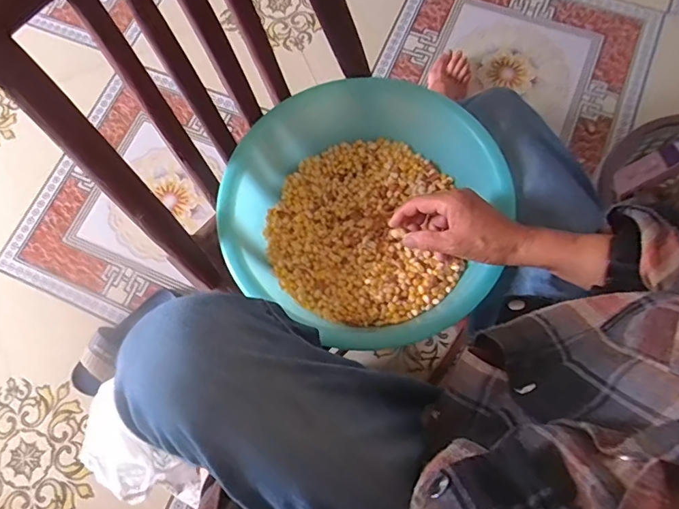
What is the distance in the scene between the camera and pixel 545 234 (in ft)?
1.58

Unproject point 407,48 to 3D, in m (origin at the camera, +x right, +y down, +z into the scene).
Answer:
(0.165, -0.506, 1.186)

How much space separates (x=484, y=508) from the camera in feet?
0.80

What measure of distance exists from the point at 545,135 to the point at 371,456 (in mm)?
458

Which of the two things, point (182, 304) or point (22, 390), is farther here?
point (22, 390)

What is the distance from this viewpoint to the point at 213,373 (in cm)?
29.9

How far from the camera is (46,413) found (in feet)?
2.91

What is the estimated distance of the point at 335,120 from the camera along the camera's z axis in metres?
0.67

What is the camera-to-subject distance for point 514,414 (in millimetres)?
336

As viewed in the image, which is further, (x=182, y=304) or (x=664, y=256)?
(x=664, y=256)

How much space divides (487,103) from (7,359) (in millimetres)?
991

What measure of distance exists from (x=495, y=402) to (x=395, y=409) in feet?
0.27

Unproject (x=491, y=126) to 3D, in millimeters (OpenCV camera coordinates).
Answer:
(186, -158, 600)

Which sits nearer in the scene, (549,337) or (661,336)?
(661,336)

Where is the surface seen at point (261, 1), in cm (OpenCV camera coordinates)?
(-20.6, -66.4, 124.3)

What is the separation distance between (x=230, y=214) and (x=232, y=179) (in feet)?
0.15

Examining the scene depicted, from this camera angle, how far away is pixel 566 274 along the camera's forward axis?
0.49 m

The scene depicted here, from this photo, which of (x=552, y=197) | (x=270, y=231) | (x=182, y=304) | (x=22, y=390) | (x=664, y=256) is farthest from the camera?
(x=22, y=390)

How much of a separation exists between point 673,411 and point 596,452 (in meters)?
0.05

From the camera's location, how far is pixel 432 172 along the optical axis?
2.165 feet

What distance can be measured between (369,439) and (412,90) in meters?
0.43

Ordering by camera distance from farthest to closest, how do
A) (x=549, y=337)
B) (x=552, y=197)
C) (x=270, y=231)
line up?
1. (x=270, y=231)
2. (x=552, y=197)
3. (x=549, y=337)

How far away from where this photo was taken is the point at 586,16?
1.25 m
